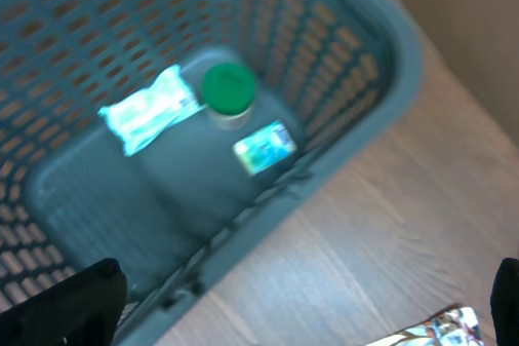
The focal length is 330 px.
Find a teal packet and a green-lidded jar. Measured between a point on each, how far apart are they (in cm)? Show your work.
Teal packet: pixel (162, 104), depth: about 46.2 cm
Green-lidded jar: pixel (229, 80), depth: about 42.1 cm
Offset in the image plane: about 10.2 cm
Depth offset = 46.2 - 42.1 = 4.1 cm
Total distance = sqrt(offset in the image plane^2 + depth offset^2) = sqrt(10.2^2 + 4.1^2) = 11.0 cm
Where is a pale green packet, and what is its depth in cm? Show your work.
Location: (268, 146)
Edge pixels: (241, 161), (288, 134)
Apparent span = sqrt((288 - 241)^2 + (161 - 134)^2) = 54 px
True span: about 7.7 cm
Depth = focal length * true span / apparent span = 330 * 7.7 / 54 = 47.1 cm
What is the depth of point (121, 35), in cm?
37.9
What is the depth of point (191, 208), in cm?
46.0
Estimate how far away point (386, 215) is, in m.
0.53
